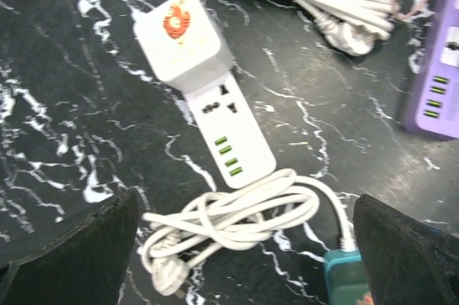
After turning this image a quarter turn clockwise, is the purple power strip seen at (444, 102) below or above the white power strip seen at (226, 120)?
Answer:
below
To start with the leftmost of the two items in the image, which should the arm pick up, the purple power strip seen at (444, 102) or the white power strip seen at (226, 120)?
Answer:
the white power strip
